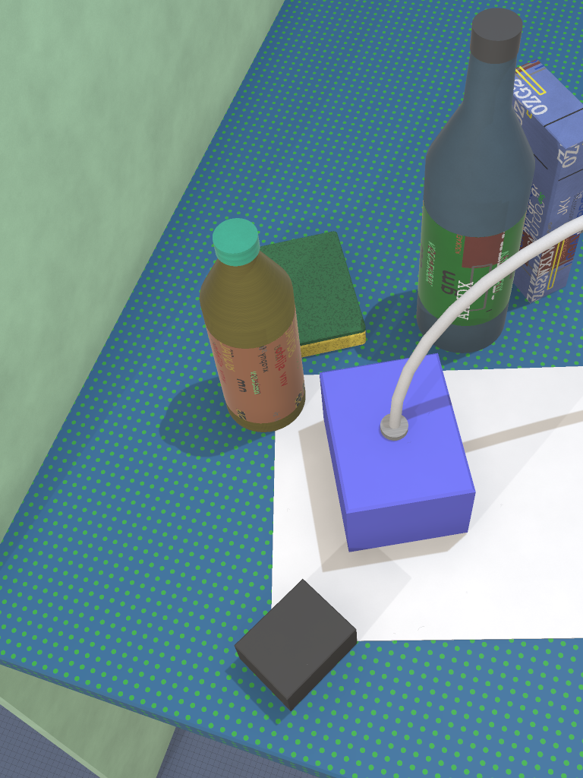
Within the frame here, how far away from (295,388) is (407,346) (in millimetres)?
121

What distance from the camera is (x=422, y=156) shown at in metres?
0.940

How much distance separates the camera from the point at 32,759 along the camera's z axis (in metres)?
1.387

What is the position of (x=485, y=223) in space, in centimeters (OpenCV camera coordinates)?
(13.6, -11.6, 68.0)

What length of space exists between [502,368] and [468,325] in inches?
2.09

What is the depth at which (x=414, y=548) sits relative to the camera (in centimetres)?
73.1

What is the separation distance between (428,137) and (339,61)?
145 mm

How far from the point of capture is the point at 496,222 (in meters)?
0.680

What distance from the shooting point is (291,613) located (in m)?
0.677

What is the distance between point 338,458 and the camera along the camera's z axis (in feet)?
2.269

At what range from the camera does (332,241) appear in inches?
33.91

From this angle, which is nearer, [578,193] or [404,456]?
[404,456]

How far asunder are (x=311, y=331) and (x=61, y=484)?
239 millimetres

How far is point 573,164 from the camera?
704 millimetres

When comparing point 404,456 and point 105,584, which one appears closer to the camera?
point 404,456

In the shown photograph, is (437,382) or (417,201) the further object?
(417,201)

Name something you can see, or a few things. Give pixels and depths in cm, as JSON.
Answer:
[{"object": "sponge", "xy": [320, 292], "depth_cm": 83.3}]

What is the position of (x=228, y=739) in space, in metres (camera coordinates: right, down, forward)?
(-0.044, 0.243, 0.673)
